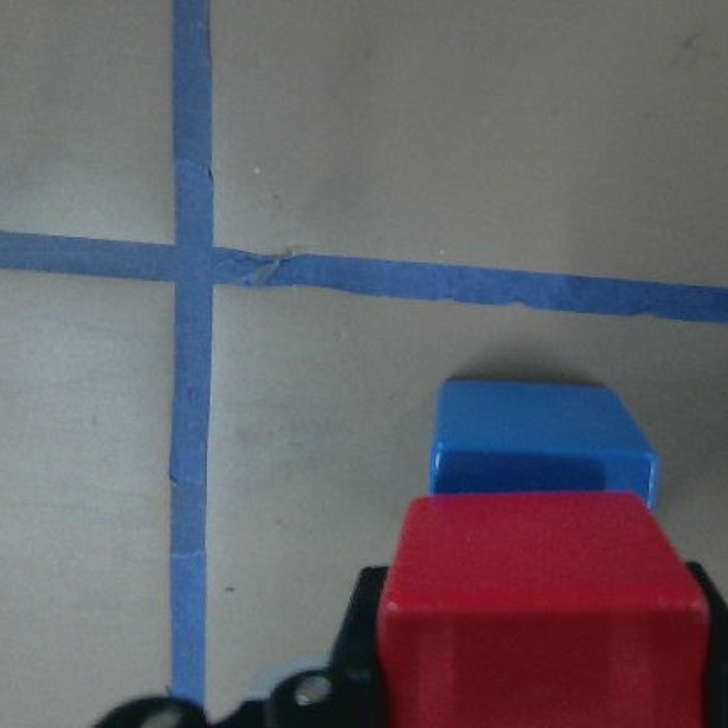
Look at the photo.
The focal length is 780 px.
From the tips of the fingers, how far is it to the small matte red cube?
[1] 6.7 cm [2] 13.2 cm [3] 1.8 cm [4] 3.4 cm
4
